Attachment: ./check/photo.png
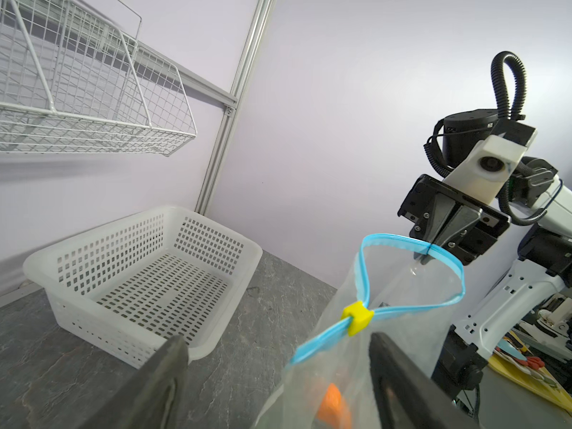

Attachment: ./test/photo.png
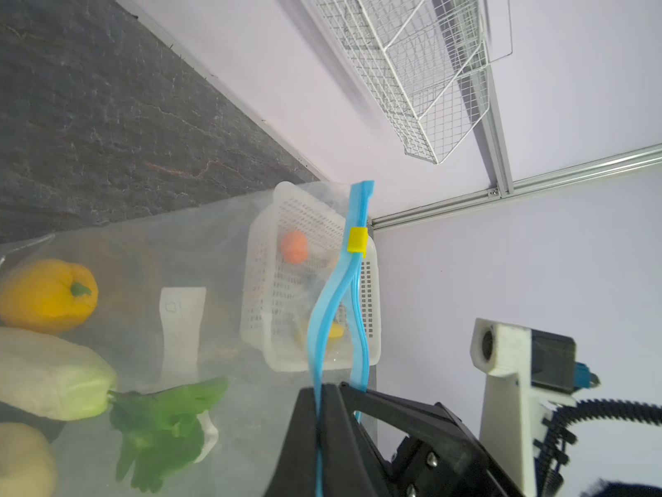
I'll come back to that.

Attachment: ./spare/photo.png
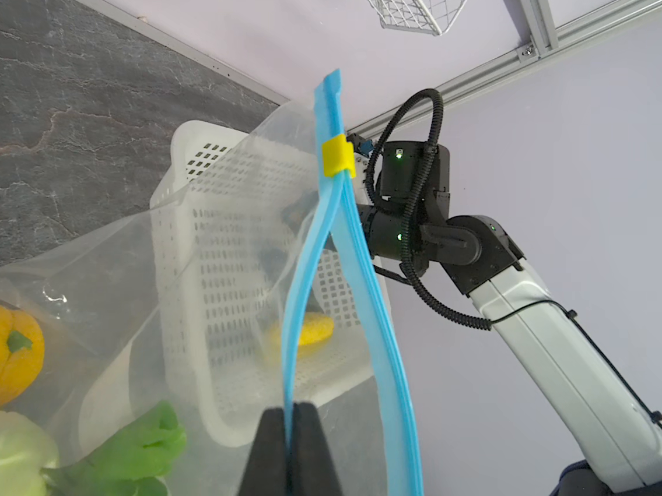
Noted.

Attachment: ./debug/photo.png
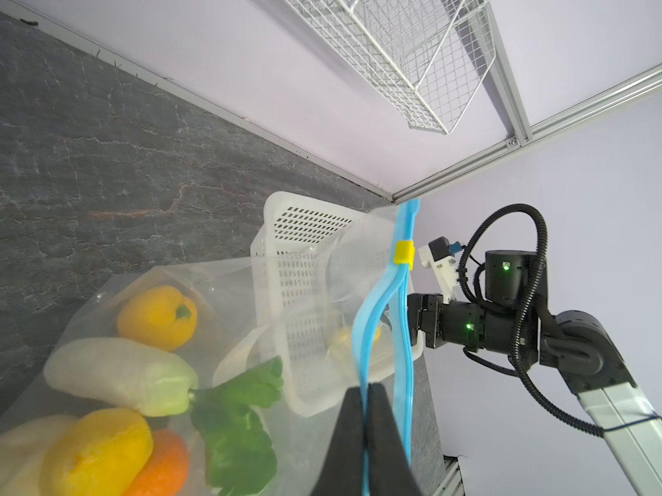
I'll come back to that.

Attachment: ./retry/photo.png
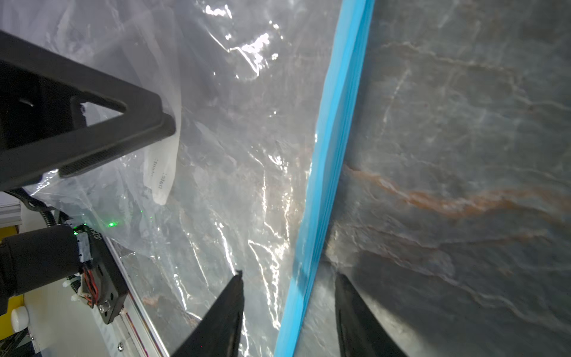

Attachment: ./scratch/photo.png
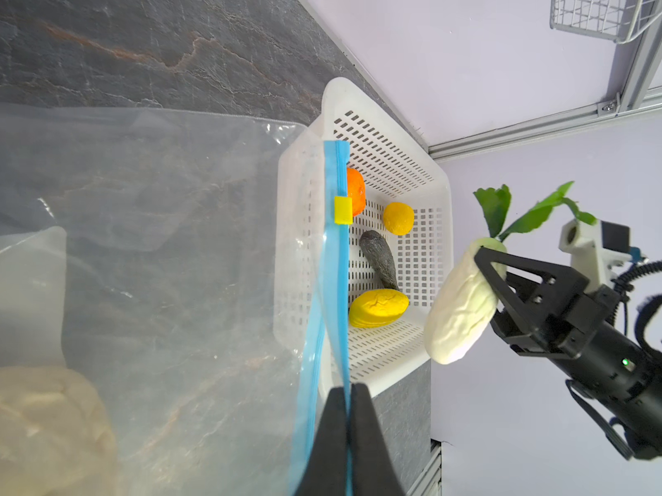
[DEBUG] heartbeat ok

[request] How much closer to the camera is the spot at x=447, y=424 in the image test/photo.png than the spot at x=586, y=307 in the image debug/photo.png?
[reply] 40.2 cm
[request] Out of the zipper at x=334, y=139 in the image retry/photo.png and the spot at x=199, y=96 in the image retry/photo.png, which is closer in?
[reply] The zipper at x=334, y=139 in the image retry/photo.png
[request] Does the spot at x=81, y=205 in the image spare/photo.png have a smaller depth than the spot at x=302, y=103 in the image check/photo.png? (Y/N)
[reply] Y
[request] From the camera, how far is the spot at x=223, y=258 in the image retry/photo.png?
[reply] Roughly 14.9 cm
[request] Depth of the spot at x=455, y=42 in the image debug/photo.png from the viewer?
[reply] Roughly 41.5 cm
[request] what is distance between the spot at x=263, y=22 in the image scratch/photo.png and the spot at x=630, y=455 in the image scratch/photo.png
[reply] Roughly 51.9 cm
